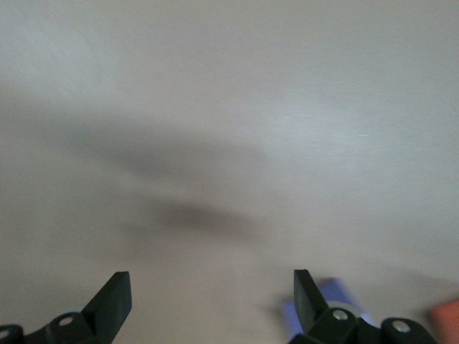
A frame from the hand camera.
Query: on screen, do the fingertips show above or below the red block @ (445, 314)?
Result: above
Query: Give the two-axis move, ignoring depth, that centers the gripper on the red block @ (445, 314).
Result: right: 21.3 centimeters and down: 8.4 centimeters
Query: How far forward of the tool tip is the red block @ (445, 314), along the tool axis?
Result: 8.4 centimeters
